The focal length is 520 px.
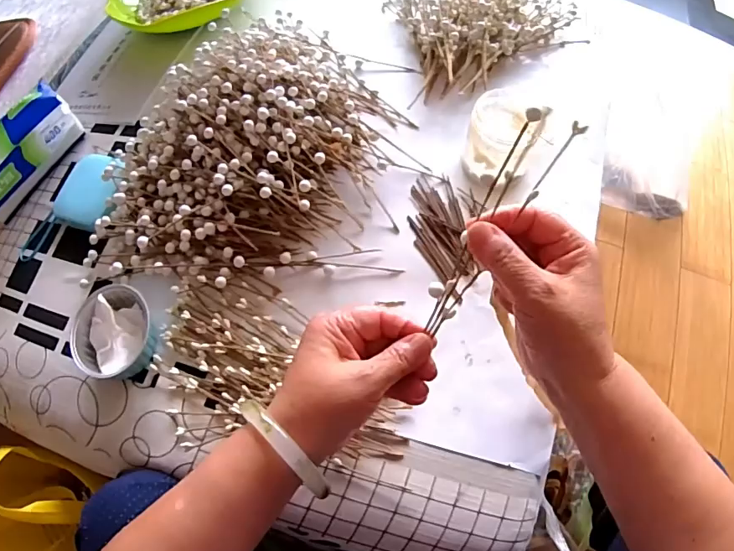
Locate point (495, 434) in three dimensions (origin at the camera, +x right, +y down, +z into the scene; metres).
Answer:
(0.102, 0.128, 0.391)

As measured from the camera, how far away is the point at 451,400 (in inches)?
15.75

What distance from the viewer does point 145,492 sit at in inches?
13.15

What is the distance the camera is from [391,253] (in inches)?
17.94

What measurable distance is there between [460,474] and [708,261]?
819 mm

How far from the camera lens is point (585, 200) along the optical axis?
491mm

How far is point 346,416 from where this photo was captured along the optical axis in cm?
29.3

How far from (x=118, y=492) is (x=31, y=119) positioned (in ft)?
1.381

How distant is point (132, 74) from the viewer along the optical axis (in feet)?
1.939

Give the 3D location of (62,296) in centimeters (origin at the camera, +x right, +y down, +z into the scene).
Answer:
(-31.0, 1.2, 45.4)

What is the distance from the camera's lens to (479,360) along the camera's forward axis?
0.414 m

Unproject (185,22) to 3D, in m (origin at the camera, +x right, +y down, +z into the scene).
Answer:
(-0.246, -0.331, 0.585)

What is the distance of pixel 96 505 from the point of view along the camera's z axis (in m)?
0.325

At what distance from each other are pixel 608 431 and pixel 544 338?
0.227 feet

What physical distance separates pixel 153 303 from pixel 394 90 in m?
0.327

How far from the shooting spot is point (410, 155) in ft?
1.621
